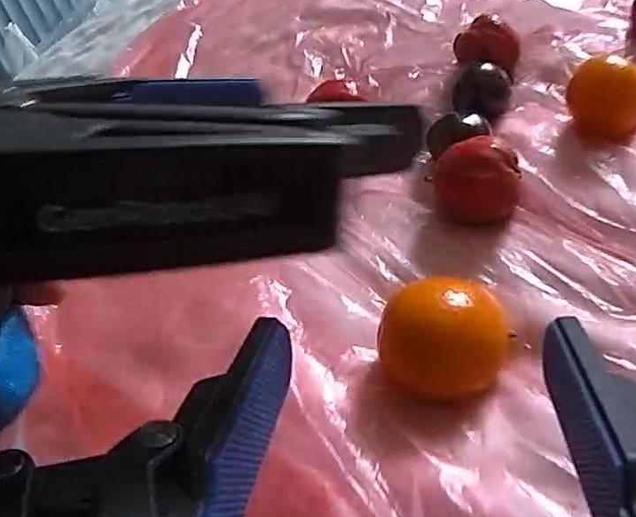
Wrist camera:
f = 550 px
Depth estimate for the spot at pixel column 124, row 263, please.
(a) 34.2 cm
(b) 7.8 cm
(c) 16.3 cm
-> (b) 7.8 cm
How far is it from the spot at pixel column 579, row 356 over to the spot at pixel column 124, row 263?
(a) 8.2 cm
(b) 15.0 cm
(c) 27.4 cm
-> (a) 8.2 cm
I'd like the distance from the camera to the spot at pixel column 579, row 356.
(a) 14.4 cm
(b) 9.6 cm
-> (b) 9.6 cm
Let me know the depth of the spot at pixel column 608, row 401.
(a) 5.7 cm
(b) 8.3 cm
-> (b) 8.3 cm
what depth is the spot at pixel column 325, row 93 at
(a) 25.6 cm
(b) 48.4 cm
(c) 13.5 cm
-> (a) 25.6 cm
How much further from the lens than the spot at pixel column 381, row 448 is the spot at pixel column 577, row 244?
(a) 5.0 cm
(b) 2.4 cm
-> (b) 2.4 cm
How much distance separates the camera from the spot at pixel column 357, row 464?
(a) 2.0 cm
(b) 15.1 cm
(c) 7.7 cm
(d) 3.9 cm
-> (b) 15.1 cm
